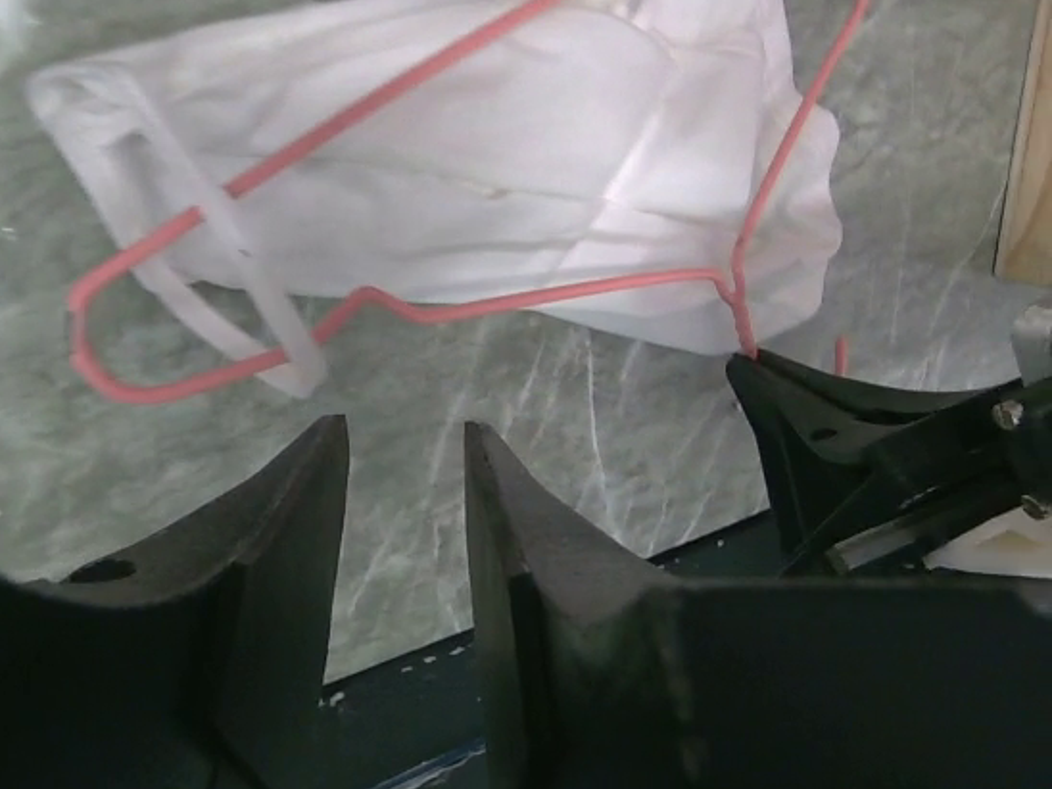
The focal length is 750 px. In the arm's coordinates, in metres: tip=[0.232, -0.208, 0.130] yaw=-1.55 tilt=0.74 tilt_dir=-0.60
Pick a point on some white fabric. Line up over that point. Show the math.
White fabric: pixel (601, 144)
Going straight down, the gripper lands at: (251, 305)
Gap right in the image ≈ 0.115 m
Gap up in the image ≈ 0.053 m
Image right, in the arm's axes = (cos(yaw), sin(yaw)) = (cos(-1.55), sin(-1.55)) = (0.021, -1.000)
Image up, in the arm's axes = (-sin(yaw), cos(yaw)) = (1.000, 0.021)
Move = gap right * image right + gap up * image up = 0.115 * (0.021, -1.000) + 0.053 * (1.000, 0.021) = (0.055, -0.114) m
Goal = tip + move = (0.232, -0.208) + (0.055, -0.114) = (0.287, -0.322) m
Length of the move = sqrt(0.055^2 + (-0.114)^2) = 0.127 m
Lined up before the move (within 0.02 m)? 0.127 >= 0.02, so no
